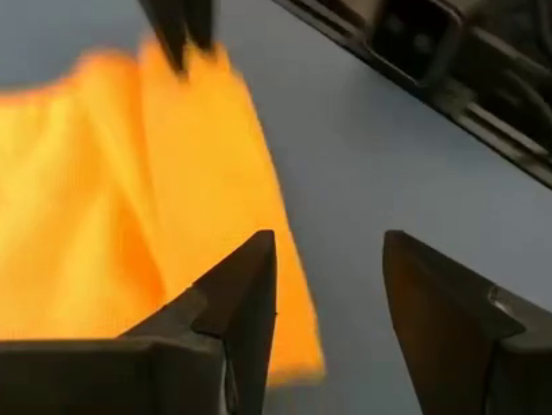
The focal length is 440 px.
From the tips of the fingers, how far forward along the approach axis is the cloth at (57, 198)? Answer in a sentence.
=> The cloth at (57, 198) is 64 mm ahead.
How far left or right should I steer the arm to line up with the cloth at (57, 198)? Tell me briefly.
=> 104 mm left, more or less.
